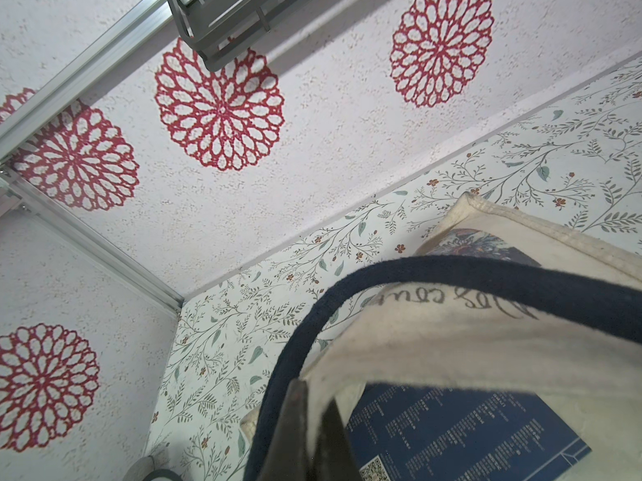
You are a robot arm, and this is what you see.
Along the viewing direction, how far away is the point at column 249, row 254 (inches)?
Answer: Around 25.5 inches.
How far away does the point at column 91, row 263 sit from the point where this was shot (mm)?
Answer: Around 552 millimeters.
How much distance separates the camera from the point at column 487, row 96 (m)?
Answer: Around 0.510 meters.
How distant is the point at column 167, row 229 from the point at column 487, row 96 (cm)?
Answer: Around 66.9 centimeters.
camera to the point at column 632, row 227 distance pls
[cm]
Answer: Around 31.7 centimeters.
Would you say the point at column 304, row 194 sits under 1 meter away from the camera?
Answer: Yes.
